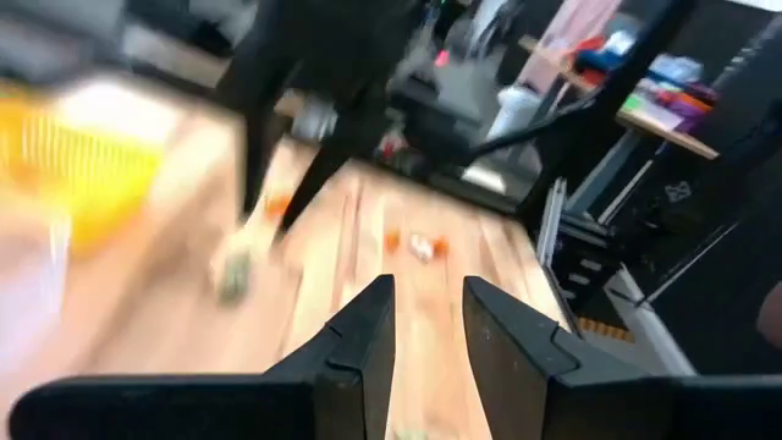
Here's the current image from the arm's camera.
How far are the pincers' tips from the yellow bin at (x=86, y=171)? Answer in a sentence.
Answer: I estimate 43 cm.
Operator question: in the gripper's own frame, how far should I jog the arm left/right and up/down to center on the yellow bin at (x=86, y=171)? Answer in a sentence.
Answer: Move 32 cm left and 3 cm down.
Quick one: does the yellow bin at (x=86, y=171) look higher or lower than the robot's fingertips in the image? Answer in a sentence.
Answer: The yellow bin at (x=86, y=171) is higher in the image.
